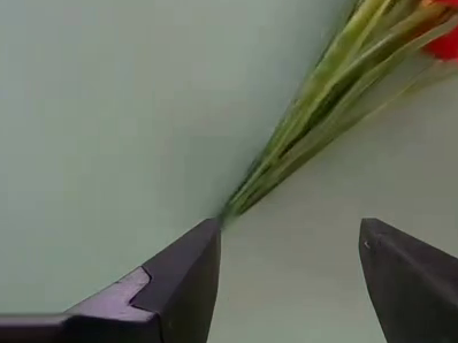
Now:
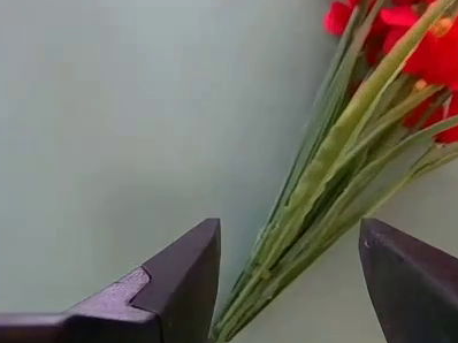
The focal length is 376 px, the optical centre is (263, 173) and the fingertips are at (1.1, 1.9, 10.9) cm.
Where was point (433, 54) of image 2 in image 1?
out of view
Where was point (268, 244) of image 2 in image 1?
[277, 136]
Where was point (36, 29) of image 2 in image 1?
out of view
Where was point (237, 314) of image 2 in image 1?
[248, 193]
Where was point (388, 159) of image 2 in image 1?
[389, 66]
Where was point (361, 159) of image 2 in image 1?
[368, 67]
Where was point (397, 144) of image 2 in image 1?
[397, 51]
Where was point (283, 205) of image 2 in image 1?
[292, 103]
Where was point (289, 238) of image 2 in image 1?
[296, 130]
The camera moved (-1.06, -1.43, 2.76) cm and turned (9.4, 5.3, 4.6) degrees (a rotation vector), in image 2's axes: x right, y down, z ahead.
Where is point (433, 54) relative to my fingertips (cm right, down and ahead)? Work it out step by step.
Same point in image 1: out of view, so can't triangulate
Depth ≈ 12.3 cm
Right of the camera = (x − centre x) × depth / focal length = (433 − 263) × 12.3 / 376 = 5.6 cm
Down from the camera = (y − centre y) × depth / focal length = (54 − 173) × 12.3 / 376 = -3.9 cm
Offset = (right, down, depth) − fingertips = (5.6, -3.9, 12.3) − (1.1, 1.9, 10.9) = (4.5, -5.8, 1.4) cm
Between the fingers? no
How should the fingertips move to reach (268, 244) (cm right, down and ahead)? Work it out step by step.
Same point in image 1: (277, 136)
Lens distortion: small
Without the rotation = (277, 136) rotated by (-9.4, -5.3, -4.6) degrees = (242, 198)
Parallax in y = 198 − 244 = -46 px
Pixels from centre = 198 − 173 = 25 px
Depth = (focal length × move down − pixels from centre × move ahead) / parallax = (376 × (-1.43) − 25 × 2.76) / (-46) = (-537.68 − 69) / (-46) = -606.68 / (-46) = 13.2 cm
Right of the camera = (x − centre x) × depth / focal length = (268 − 263) × 13.2 / 376 = 0.2 cm
Down from the camera = (y − centre y) × depth / focal length = (244 − 173) × 13.2 / 376 = 2.5 cm
Offset = (right, down, depth) − fingertips = (0.2, 2.5, 13.2) − (1.1, 1.9, 10.9) = (-0.9, 0.6, 2.3) cm
Between the fingers? no
